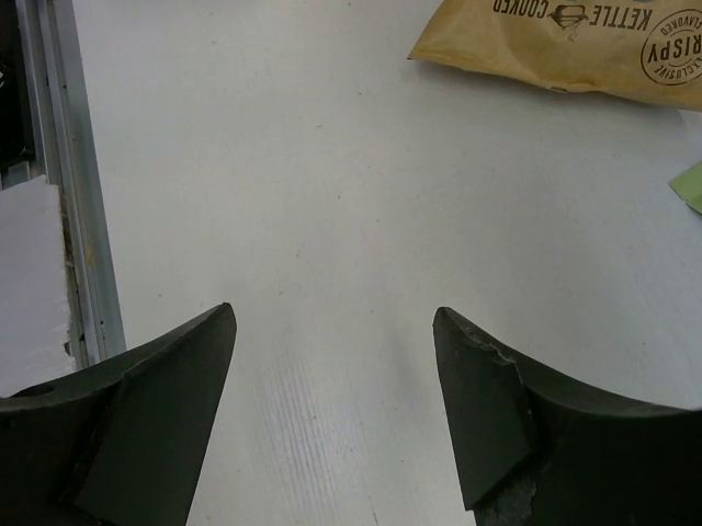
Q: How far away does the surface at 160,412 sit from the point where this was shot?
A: 92 millimetres
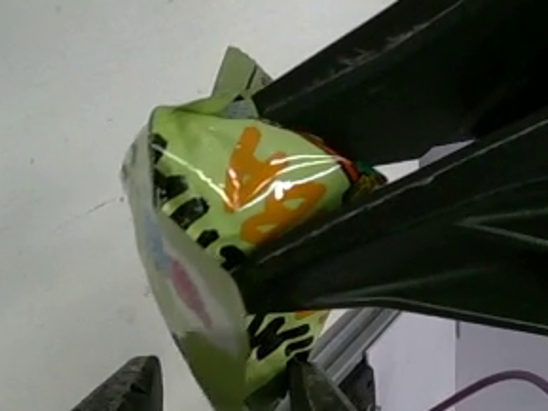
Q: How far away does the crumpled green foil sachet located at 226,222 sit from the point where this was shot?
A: 115 millimetres
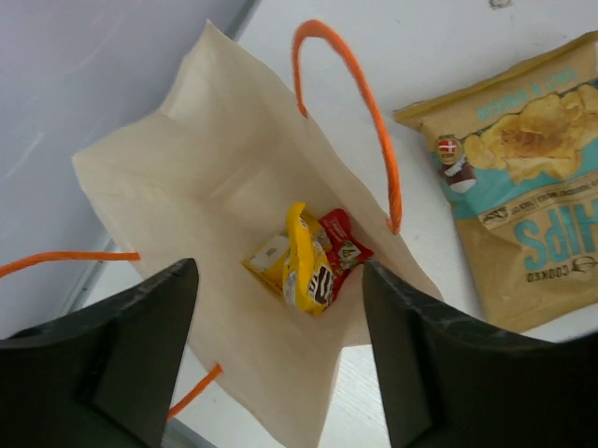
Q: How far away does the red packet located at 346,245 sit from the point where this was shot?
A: 399 millimetres
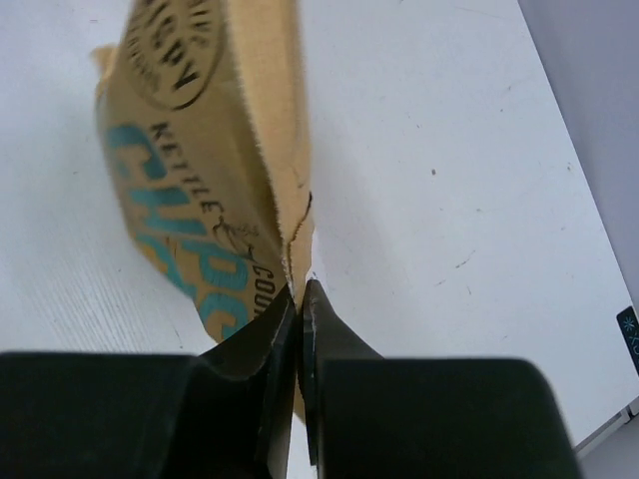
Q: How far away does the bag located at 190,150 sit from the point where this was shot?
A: 135 millimetres
